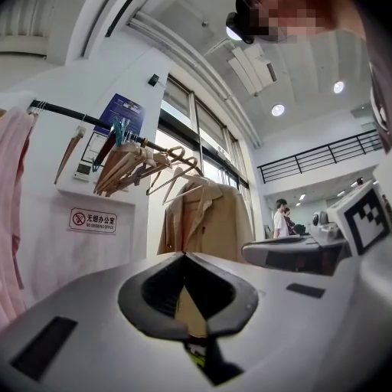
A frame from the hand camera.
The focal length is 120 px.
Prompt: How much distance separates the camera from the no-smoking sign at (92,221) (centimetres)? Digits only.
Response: 45.7

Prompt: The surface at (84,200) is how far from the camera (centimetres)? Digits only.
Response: 43.6

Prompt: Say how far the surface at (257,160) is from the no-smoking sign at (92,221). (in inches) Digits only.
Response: 217.4

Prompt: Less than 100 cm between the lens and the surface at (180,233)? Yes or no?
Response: yes

